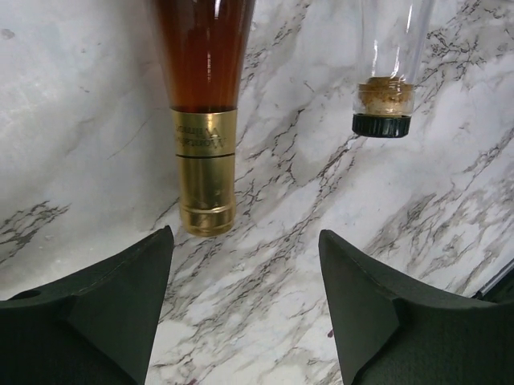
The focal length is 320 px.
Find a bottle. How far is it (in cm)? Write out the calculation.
Position in the image: (393, 31)
Endpoints: (357, 65), (417, 69)
Size in pixels = √((417 - 357)² + (69 - 65)²) = 60 px
Real size ≈ 2.8 cm
Distance = focal length × real size / size in pixels = 320 × 2.8 / 60 = 14.9 cm
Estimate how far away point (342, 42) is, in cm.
20.4
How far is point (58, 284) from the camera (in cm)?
8.3
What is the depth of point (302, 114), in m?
0.209
